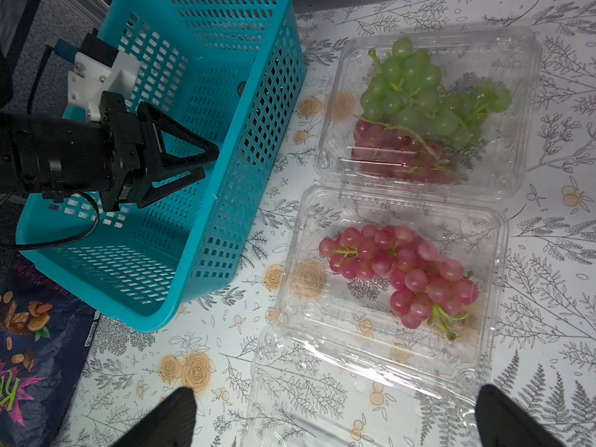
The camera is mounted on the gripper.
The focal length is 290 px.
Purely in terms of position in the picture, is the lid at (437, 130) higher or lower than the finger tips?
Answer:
higher
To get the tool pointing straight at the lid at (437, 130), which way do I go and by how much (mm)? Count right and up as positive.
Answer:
[90, 55]
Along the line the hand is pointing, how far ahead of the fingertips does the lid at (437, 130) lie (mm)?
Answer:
200
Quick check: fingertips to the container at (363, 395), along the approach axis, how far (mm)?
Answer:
120
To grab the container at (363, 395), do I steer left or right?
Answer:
right
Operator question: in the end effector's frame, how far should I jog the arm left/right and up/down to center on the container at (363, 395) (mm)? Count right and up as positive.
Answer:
[29, -159]
